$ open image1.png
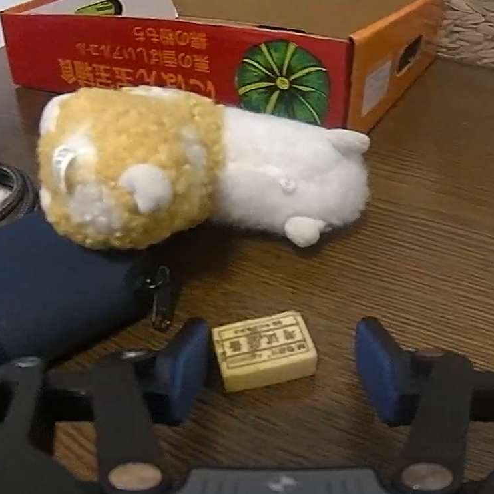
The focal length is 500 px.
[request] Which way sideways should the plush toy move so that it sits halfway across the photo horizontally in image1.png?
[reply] right
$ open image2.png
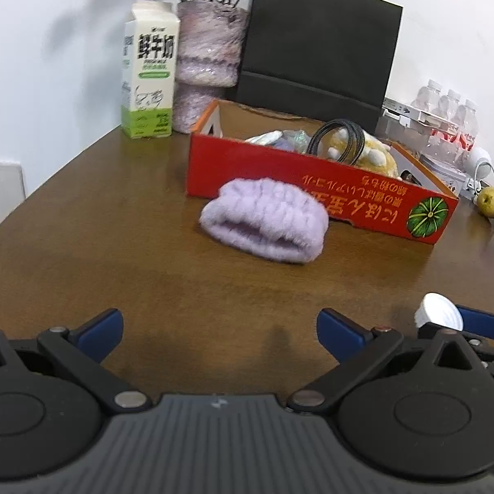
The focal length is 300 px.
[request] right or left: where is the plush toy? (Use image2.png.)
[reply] right
